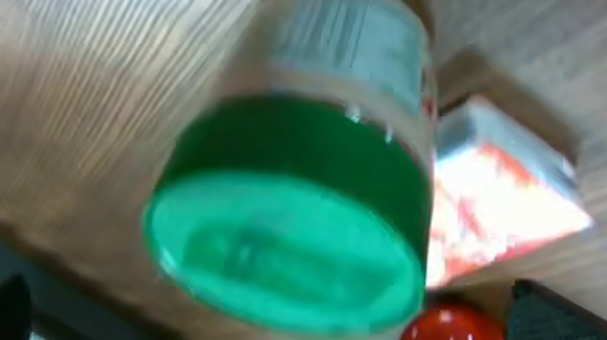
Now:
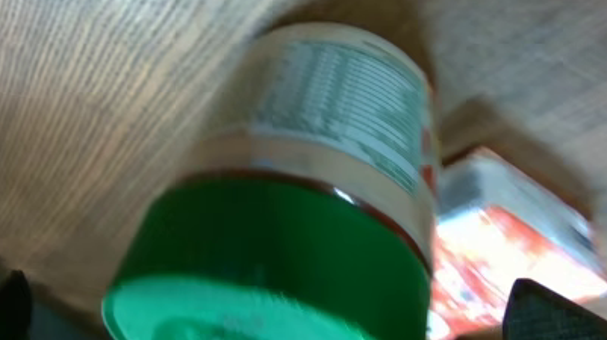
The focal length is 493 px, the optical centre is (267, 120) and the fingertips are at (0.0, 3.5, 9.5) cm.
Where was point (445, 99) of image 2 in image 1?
[442, 49]
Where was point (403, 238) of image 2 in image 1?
[407, 150]
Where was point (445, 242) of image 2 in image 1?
[442, 182]
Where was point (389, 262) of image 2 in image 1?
[397, 168]
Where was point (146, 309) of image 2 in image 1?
[182, 214]
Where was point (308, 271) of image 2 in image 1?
[327, 166]
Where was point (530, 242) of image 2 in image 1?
[518, 176]
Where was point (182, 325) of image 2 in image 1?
[213, 231]
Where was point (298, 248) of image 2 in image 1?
[319, 149]
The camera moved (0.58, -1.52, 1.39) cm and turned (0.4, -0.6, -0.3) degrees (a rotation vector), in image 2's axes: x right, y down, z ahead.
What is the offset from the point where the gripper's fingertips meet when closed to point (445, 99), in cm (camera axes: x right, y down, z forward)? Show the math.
In image 1: (442, 49)
Lens distortion: small
With the camera's turn undone = (442, 49) rotated by (-0.4, 0.6, 0.3) degrees = (448, 53)
Parallax in y = 53 - 99 = -46 px
Pixels from centre = 53 - 120 = -67 px
Depth = (focal length * move down - pixels from centre * move ahead) / parallax = (493 * (-1.52) - (-67) * 1.39) / (-46) = (-749.36 - (-93.13)) / (-46) = -656.23 / (-46) = 14.3 cm
Right of the camera = (x - centre x) * depth / focal length = (445 - 267) * 14.3 / 493 = 5.2 cm
Down from the camera = (y - centre y) * depth / focal length = (99 - 120) * 14.3 / 493 = -0.6 cm
From the fingertips = (right, down, depth) - fingertips = (5.2, -0.6, 14.3) - (0.0, 3.5, 9.5) = (5.2, -4.1, 4.8) cm
Between the fingers? no
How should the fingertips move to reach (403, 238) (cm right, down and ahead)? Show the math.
In image 1: (407, 150)
Lens distortion: small
With the camera's turn undone = (407, 150) rotated by (-0.4, 0.6, 0.3) degrees = (412, 154)
Parallax in y = 154 - 238 = -84 px
Pixels from centre = 154 - 120 = 34 px
Depth = (focal length * move down - pixels from centre * move ahead) / parallax = (493 * (-1.52) - 34 * 1.39) / (-84) = (-749.36 - 47.26) / (-84) = -796.62 / (-84) = 9.5 cm
Right of the camera = (x - centre x) * depth / focal length = (403 - 267) * 9.5 / 493 = 2.6 cm
Down from the camera = (y - centre y) * depth / focal length = (238 - 120) * 9.5 / 493 = 2.3 cm
From the fingertips = (right, down, depth) - fingertips = (2.6, 2.3, 9.5) - (0.0, 3.5, 9.5) = (2.6, -1.2, 0.0) cm
Between the fingers? maybe
